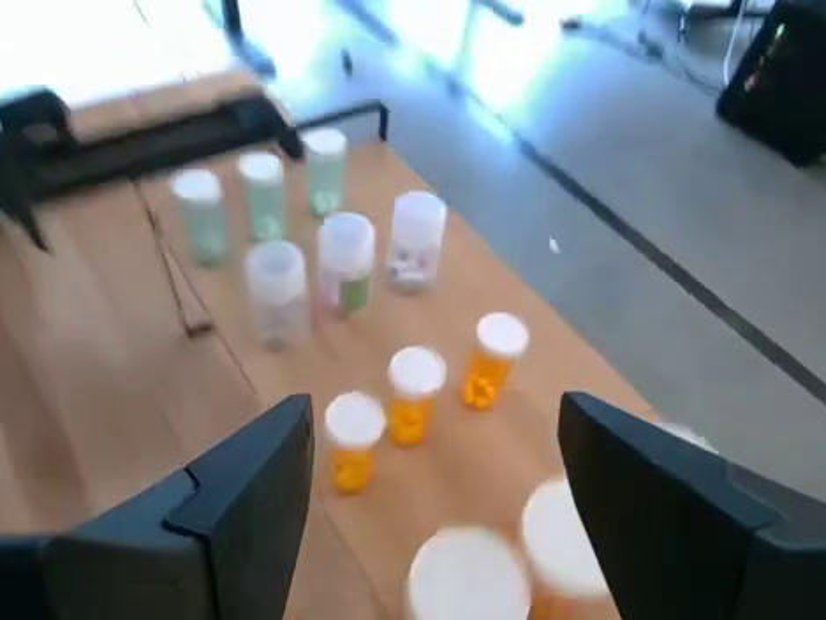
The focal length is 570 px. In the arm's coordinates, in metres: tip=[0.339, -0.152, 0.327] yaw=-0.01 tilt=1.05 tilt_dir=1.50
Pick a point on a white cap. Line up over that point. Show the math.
White cap: at (469, 583)
Where the gripper would land: below the image
Offset right in the image ≈ 0.030 m
Offset up in the image ≈ 0.003 m
Image right, in the arm's axes = (cos(yaw), sin(yaw)) = (cos(-0.01), sin(-0.01)) = (1.000, -0.010)
Image up, in the arm's axes = (-sin(yaw), cos(yaw)) = (0.010, 1.000)
Move = offset right · image right + offset up · image up = 0.030 · (1.000, -0.010) + 0.003 · (0.010, 1.000) = (0.030, 0.003) m
Goal = tip + move = (0.339, -0.152) + (0.030, 0.003) = (0.369, -0.149) m
Distance to move = √(0.030² + 0.003²) = 0.030 m
Already lined up (within 0.02 m)? 0.030 ≥ 0.02, so no
